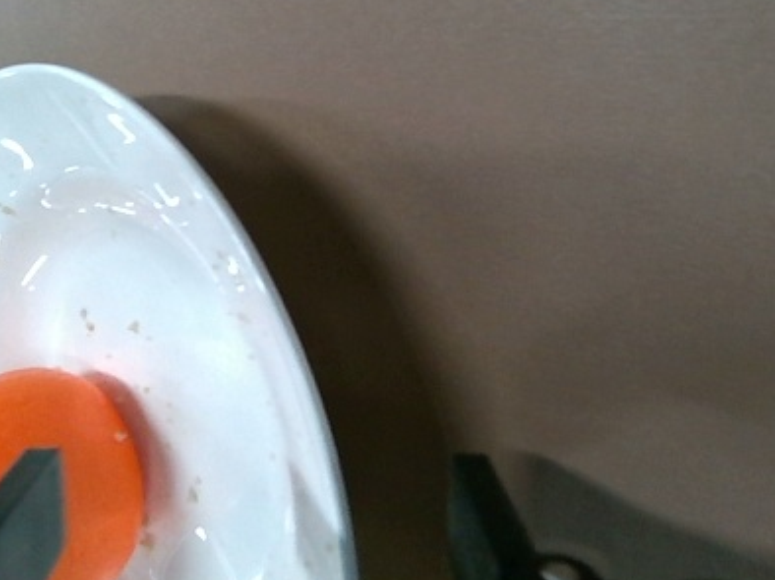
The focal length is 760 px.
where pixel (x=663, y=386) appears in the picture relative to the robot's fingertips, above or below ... above
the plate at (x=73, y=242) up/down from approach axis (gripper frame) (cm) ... 3.9 up
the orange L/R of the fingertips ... left
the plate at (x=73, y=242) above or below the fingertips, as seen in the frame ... above
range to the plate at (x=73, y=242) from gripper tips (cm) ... 10.2
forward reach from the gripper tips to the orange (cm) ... 4.7
